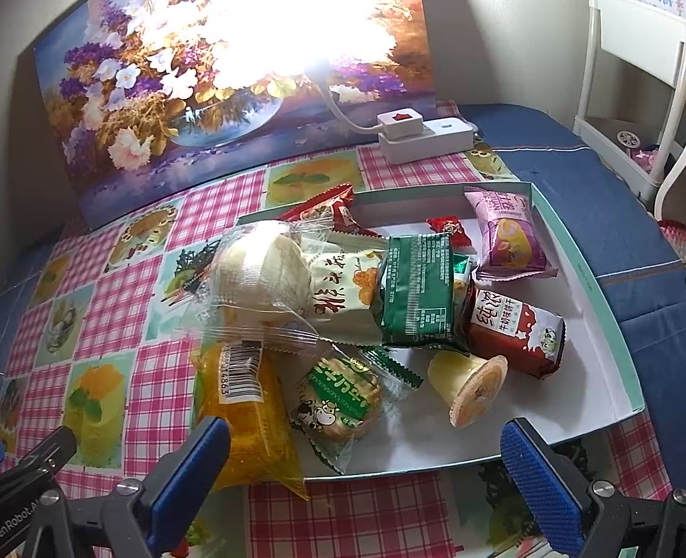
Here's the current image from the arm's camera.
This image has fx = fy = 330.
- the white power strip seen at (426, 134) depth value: 35.8 cm
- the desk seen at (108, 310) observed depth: 31.4 cm
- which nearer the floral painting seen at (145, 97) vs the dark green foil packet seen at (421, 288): the dark green foil packet
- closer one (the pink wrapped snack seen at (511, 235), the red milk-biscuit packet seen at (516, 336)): the red milk-biscuit packet
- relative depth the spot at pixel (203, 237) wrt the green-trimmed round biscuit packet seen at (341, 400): 16.8 cm
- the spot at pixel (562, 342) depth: 17.5 cm
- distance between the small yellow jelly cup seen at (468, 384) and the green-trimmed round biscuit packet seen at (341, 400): 7.4 cm
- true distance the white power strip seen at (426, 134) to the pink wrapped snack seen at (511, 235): 19.8 cm
